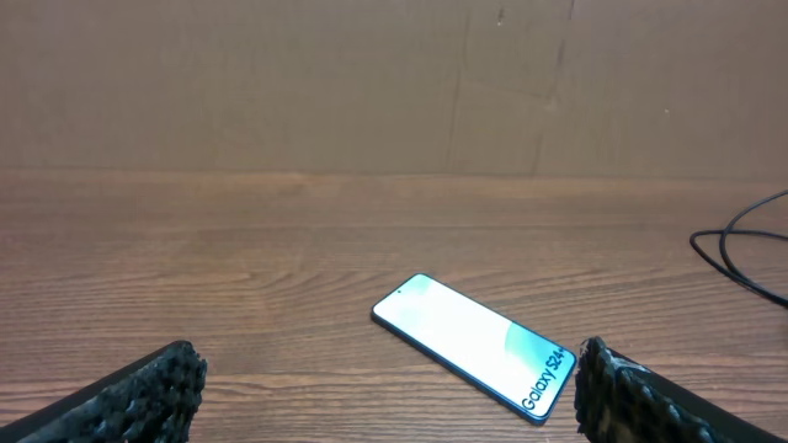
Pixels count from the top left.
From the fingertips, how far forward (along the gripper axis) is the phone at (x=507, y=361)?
157 mm
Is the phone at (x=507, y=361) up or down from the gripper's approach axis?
down
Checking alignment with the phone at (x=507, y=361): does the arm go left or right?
right
